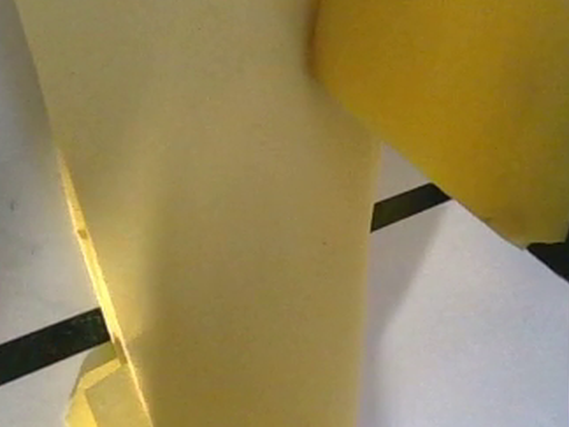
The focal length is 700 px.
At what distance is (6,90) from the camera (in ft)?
0.21

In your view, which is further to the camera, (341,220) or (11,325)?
(341,220)

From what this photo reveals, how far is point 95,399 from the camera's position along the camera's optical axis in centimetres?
7.3

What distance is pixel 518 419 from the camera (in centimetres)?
13.6

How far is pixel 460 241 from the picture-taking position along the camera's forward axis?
11.3 centimetres

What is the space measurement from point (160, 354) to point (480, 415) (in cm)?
7.3

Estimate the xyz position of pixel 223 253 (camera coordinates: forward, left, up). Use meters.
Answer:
(0.081, 0.007, -0.005)

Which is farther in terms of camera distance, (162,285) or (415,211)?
(415,211)

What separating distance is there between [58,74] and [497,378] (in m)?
0.10

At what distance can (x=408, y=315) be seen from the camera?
0.11 metres

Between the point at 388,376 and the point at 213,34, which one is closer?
the point at 213,34

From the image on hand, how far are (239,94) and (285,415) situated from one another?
0.04m

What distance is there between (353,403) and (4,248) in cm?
5.5

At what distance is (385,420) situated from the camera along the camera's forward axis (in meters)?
0.11

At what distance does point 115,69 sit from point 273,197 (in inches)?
0.94

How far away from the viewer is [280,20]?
8.2 cm

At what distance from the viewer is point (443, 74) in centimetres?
7.0

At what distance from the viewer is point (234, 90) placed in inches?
3.12

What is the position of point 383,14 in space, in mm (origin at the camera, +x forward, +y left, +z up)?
(76, -11, 21)

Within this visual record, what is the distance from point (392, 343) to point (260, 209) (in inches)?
1.39

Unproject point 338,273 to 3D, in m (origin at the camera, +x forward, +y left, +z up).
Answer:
(0.094, -0.007, -0.008)
